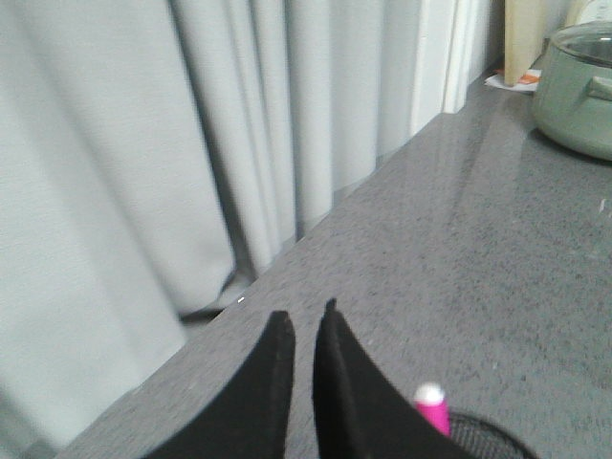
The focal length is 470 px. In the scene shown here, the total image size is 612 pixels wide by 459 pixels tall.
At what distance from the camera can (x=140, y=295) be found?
1.123 ft

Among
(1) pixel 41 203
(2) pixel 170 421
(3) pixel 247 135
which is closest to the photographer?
(1) pixel 41 203

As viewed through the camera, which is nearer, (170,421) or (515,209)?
(170,421)

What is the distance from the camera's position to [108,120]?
0.320 metres

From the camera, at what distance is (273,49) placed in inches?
16.93

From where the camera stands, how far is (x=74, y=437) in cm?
33.7

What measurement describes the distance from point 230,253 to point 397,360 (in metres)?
0.195

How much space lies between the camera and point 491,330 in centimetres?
40.8

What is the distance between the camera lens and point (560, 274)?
464 millimetres

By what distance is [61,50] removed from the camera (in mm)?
281

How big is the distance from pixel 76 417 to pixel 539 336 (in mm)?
368

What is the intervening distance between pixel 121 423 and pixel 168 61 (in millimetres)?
261

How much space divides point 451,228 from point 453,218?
2.0 cm

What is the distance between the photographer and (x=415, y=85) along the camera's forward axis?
685 mm

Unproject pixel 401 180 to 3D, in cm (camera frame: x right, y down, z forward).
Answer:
(12.6, -4.0, 62.7)

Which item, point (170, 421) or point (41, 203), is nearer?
point (41, 203)

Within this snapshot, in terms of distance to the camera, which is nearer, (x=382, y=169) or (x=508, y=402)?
(x=508, y=402)

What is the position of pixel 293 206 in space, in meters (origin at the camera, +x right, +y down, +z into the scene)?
(-0.015, -0.005, 0.530)

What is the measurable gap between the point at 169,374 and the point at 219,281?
0.115 m

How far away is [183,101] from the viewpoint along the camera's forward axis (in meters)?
0.357

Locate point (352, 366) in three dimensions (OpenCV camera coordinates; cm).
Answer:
(0.8, 2.8, 8.5)

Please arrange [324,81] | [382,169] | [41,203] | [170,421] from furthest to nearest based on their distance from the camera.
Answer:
[382,169], [324,81], [170,421], [41,203]

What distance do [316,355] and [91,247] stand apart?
228 millimetres
